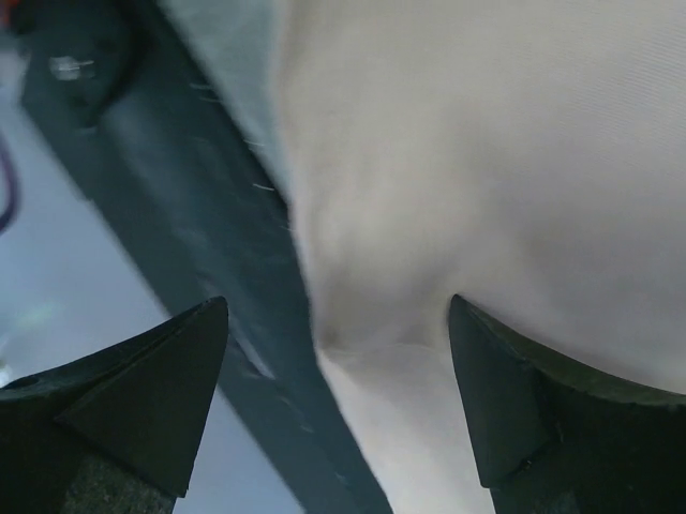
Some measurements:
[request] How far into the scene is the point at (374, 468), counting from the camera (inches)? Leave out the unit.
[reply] 8.1
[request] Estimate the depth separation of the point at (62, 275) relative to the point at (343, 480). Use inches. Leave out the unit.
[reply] 3.0
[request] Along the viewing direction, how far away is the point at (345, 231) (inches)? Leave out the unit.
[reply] 6.3
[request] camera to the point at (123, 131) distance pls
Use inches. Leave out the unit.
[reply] 7.9
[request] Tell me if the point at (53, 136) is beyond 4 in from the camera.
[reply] yes
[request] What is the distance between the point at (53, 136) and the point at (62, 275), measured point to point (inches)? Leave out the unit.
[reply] 4.5
